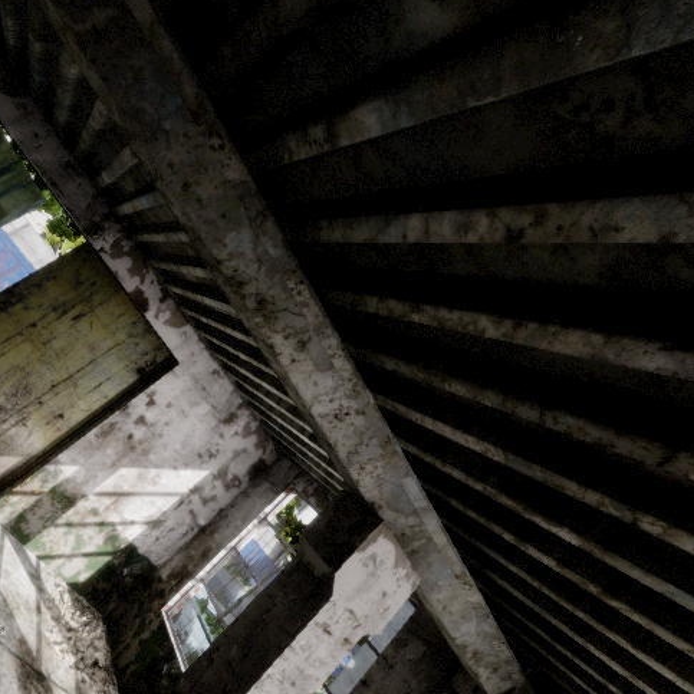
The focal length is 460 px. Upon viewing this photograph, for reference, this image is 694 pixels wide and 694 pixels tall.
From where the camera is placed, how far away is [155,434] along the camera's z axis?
29.0ft

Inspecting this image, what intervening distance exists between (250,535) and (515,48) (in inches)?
376

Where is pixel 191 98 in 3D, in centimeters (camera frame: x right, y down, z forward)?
(-84, -134, 230)

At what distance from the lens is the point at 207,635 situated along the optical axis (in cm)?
1522

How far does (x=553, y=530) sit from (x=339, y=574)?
5.08 feet

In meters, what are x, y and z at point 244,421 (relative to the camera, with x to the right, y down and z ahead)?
(-2.23, 1.57, 9.90)

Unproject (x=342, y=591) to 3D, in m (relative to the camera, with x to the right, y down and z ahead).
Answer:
(-0.06, 1.83, 3.68)

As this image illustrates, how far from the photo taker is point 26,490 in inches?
304

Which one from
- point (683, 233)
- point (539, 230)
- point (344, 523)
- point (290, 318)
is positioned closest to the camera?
point (683, 233)

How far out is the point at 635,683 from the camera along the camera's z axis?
369 centimetres

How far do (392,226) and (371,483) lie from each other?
229cm

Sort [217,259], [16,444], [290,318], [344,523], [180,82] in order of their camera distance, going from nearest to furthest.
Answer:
1. [180,82]
2. [217,259]
3. [290,318]
4. [344,523]
5. [16,444]

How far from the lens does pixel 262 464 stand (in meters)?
10.4

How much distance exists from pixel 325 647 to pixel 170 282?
624cm

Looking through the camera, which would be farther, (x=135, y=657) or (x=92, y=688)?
(x=135, y=657)

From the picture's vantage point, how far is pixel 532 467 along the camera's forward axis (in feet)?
9.00

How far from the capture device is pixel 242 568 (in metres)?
34.8

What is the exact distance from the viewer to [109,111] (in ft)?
7.85

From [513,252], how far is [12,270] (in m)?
27.9

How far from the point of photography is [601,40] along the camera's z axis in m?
1.12

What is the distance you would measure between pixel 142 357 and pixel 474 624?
22.6ft

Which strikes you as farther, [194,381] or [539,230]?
[194,381]
